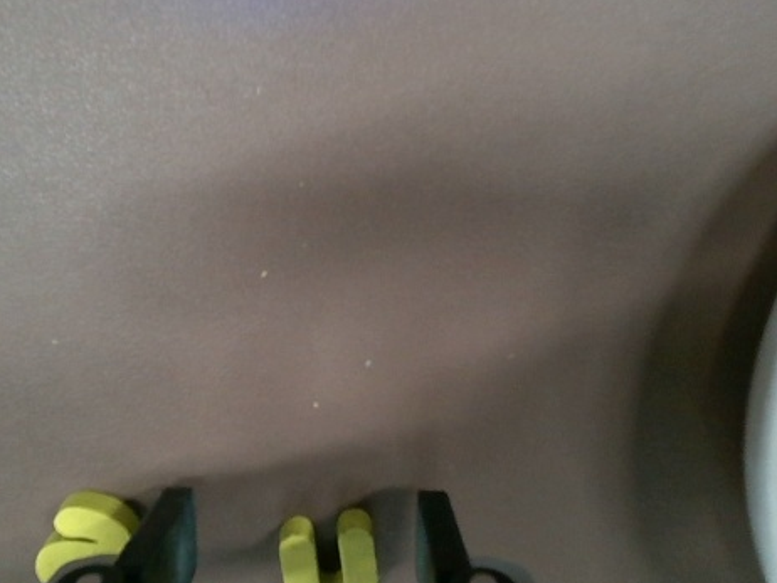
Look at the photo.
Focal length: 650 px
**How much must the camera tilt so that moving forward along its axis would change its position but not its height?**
77 deg

